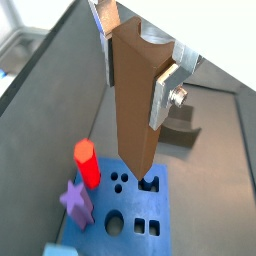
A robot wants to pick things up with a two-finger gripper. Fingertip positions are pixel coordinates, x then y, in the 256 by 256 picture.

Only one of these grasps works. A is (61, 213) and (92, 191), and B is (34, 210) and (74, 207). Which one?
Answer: A

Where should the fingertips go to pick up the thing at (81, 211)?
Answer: [[64, 219], [92, 188]]

